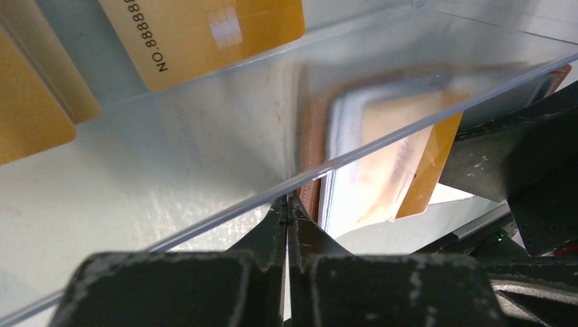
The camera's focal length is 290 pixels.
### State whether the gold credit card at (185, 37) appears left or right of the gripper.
Easy: left.

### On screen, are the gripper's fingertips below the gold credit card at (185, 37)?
Yes.

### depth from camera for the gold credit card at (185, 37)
About 81 millimeters from the camera.

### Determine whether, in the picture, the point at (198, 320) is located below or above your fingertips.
In the picture, the point at (198, 320) is below the fingertips.

